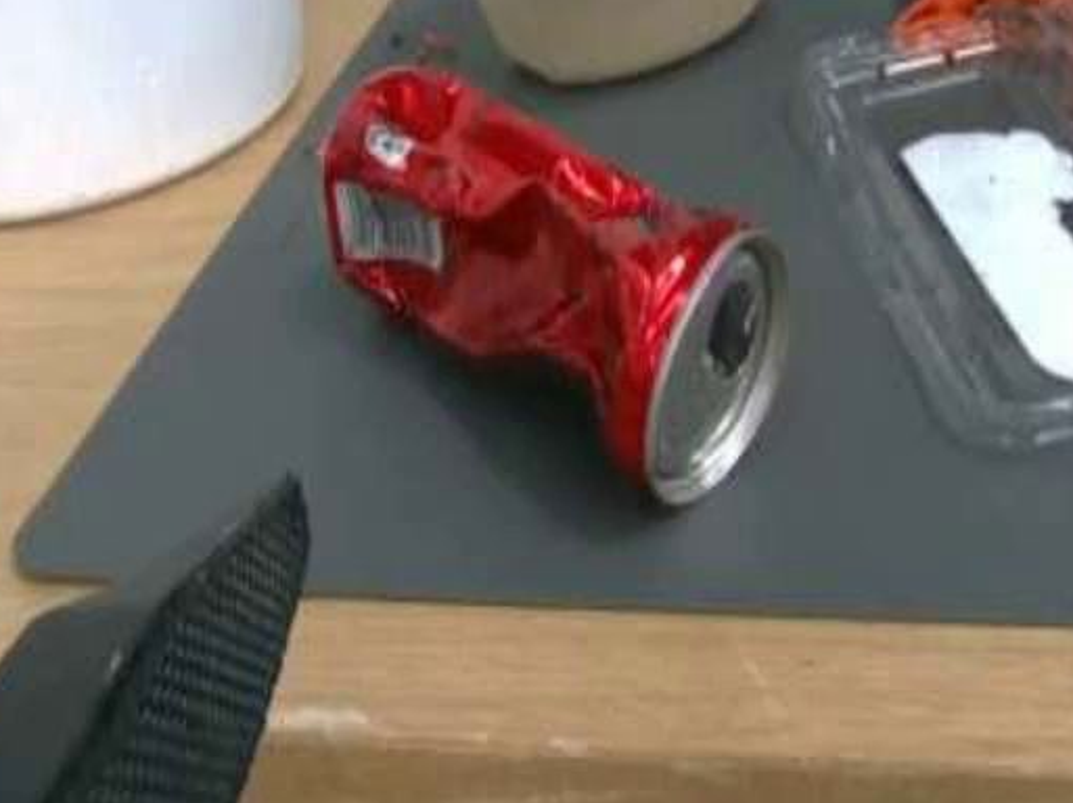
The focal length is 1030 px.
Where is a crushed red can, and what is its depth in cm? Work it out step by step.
Location: (515, 243)
Endpoints: (343, 108), (768, 406)
Apparent span = sqrt((768 - 343)^2 + (406 - 108)^2) = 519 px
Real span: about 13.2 cm
Depth = focal length * real span / apparent span = 1030 * 13.2 / 519 = 26.2 cm
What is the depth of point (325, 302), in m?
0.316
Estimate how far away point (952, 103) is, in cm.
38.8
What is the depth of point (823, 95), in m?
0.386
